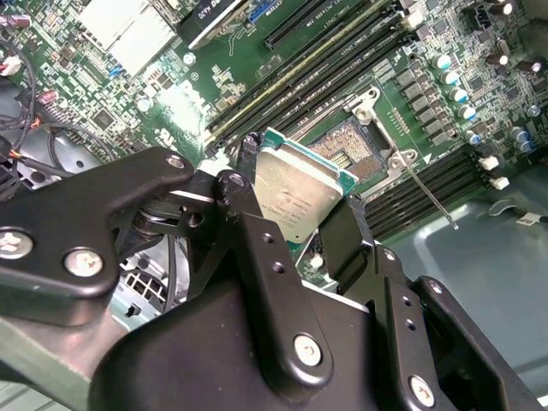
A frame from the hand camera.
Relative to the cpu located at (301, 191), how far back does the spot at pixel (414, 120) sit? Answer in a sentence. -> It's 86mm farther away.
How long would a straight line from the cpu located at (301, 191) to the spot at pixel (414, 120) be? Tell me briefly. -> Around 134mm, point to point.
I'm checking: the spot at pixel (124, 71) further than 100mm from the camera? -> Yep
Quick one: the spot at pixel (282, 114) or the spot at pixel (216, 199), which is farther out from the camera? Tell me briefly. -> Farther: the spot at pixel (282, 114)
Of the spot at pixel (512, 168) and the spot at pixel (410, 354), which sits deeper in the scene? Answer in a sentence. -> The spot at pixel (512, 168) is farther.
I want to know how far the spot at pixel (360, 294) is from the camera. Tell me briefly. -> Looks like 104mm.
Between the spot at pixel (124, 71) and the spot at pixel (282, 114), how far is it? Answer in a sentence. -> The distance is about 110mm.
